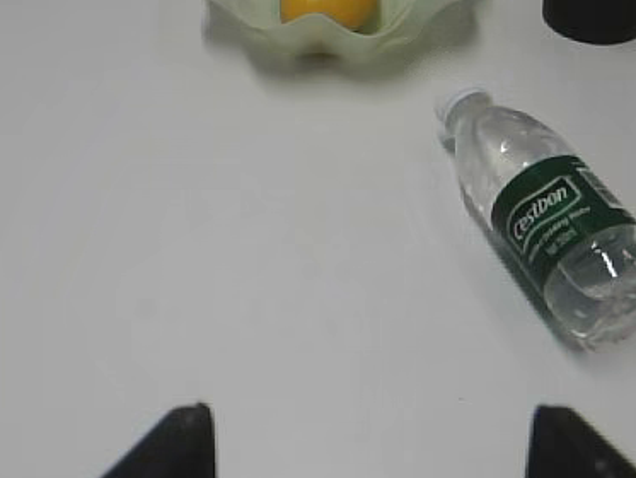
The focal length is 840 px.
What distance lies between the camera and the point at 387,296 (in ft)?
1.45

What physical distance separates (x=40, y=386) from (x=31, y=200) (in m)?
0.14

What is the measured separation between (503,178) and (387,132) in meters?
0.11

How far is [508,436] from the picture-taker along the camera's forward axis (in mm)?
383

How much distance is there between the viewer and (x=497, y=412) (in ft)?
1.29

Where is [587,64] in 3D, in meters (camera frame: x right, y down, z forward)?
(0.181, -0.117, 0.560)

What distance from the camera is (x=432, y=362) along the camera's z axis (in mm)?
413

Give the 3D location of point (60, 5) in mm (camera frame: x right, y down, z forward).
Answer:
(-197, -179, 657)

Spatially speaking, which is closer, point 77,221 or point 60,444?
point 60,444

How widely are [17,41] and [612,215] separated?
0.45 meters

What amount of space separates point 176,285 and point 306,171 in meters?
0.11

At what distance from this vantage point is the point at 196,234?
484 mm

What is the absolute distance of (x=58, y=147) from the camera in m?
0.55

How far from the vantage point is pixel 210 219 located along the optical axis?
49.2 centimetres

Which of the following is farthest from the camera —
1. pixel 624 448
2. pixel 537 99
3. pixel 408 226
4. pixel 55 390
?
pixel 537 99

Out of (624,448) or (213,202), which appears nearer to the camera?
(624,448)

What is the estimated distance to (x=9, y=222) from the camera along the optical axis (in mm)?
503

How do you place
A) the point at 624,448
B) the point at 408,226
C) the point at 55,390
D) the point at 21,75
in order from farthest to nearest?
the point at 21,75, the point at 408,226, the point at 55,390, the point at 624,448

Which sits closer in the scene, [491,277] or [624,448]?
[624,448]

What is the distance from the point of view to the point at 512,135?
0.45 meters

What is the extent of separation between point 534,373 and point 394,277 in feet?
0.30

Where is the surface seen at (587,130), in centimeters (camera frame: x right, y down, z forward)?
(16.7, -6.7, 51.7)

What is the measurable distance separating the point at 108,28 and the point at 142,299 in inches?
10.47
